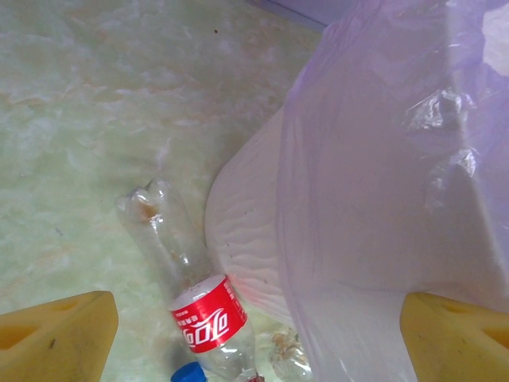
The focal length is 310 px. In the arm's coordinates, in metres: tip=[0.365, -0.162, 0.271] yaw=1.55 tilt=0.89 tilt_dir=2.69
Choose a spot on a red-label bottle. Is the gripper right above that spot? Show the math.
Red-label bottle: pixel (208, 322)
Spot straight below the gripper: (143, 278)
Offset right in the picture ≈ 0.051 m
Offset up in the picture ≈ -0.037 m
Picture right, in the arm's axes = (cos(yaw), sin(yaw)) = (cos(1.55), sin(1.55)) = (0.021, 1.000)
Picture up, in the arm's axes = (-sin(yaw), cos(yaw)) = (-1.000, 0.021)
Move = offset right × picture right + offset up × picture up = 0.051 × (0.021, 1.000) + (-0.037) × (-1.000, 0.021) = (0.038, 0.050) m
Target = tip + move = (0.365, -0.162) + (0.038, 0.050) = (0.403, -0.112) m
Distance to move = √(0.038² + 0.050²) = 0.063 m
Lined up (within 0.02 m)? 0.063 ≥ 0.02, so no
